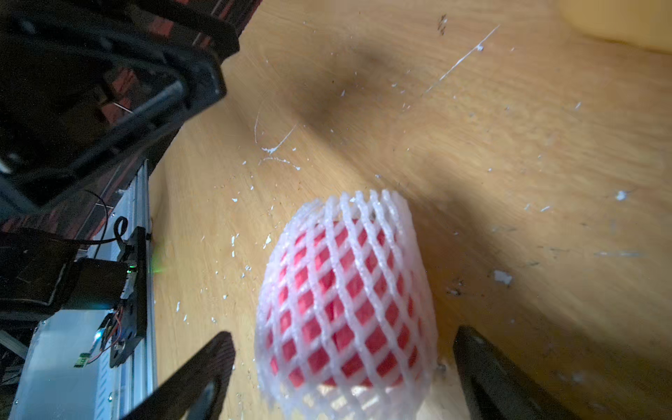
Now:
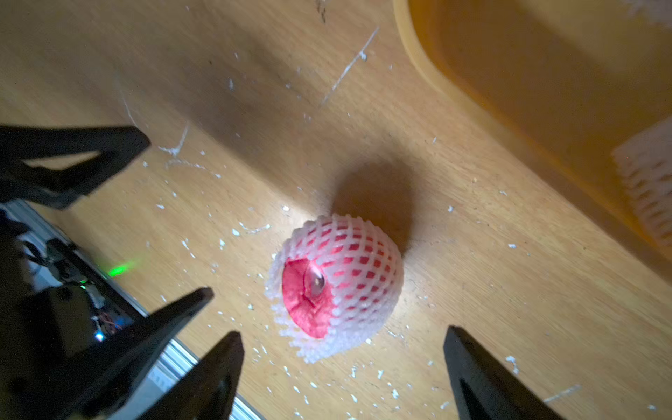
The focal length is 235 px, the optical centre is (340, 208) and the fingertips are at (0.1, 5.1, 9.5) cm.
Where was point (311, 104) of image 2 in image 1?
[413, 95]
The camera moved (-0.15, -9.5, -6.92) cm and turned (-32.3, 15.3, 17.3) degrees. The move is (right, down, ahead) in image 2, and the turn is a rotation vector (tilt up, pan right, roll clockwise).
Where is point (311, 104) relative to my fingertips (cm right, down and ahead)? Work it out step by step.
In image 1: (413, 95)
Lens distortion: small
Without the rotation = (413, 95) rotated by (32.3, -15.3, -17.3) degrees = (285, -177)
Disparity in y = -177 − 104 = -281 px
Pixels from centre = -177 − 208 = -385 px
Depth = (focal length × move down − pixels from centre × move ahead) ÷ disparity = (235 × (-9.5) − (-385) × (-6.92)) ÷ (-281) = (-2232.5 − 2664.2) ÷ (-281) = -4896.7 ÷ (-281) = 17.4 cm
Right of the camera ≈ -2.1 cm
Down from the camera ≈ -7.1 cm
From the fingertips = (right, down, depth) − fingertips = (-2.1, -7.1, 17.4) − (0.1, 5.1, 9.5) = (-2.2, -12.2, 7.9) cm
Would the fingertips close on that exact spot? no
